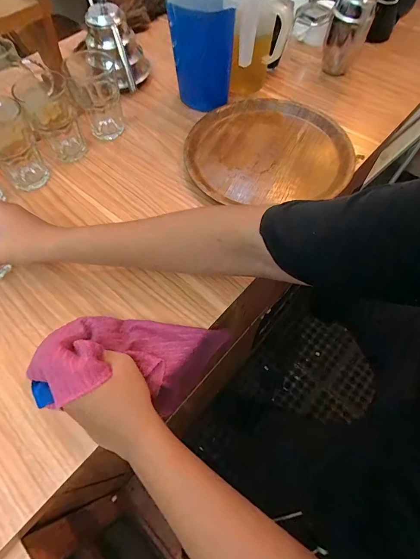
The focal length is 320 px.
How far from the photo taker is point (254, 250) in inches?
14.15

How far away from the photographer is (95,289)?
45.1cm

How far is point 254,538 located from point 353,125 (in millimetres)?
654

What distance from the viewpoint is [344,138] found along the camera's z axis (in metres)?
0.572

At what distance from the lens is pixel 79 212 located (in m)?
0.517

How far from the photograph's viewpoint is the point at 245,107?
61.4 centimetres

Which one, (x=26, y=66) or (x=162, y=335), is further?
(x=26, y=66)

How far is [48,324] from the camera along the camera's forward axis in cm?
42.8

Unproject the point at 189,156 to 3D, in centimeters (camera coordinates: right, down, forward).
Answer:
(-3.7, -21.8, 54.2)

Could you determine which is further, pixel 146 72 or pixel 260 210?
pixel 146 72

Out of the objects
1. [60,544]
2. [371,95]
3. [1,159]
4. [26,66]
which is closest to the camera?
[60,544]

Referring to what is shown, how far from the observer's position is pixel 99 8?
1.902 feet

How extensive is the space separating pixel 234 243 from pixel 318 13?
635mm

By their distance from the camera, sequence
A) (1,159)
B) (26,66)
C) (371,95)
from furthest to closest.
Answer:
(371,95)
(26,66)
(1,159)

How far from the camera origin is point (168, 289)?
1.486 ft

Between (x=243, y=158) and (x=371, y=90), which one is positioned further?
(x=371, y=90)

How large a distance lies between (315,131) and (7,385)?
0.639 metres

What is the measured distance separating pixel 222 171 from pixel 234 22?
23.1 cm

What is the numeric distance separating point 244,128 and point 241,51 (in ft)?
0.411

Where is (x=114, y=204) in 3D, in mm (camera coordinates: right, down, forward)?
(-163, -129, 525)

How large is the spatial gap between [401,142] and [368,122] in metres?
0.306

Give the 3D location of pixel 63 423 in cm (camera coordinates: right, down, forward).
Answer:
(-17.3, 16.7, 37.6)

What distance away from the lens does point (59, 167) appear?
56.5 centimetres
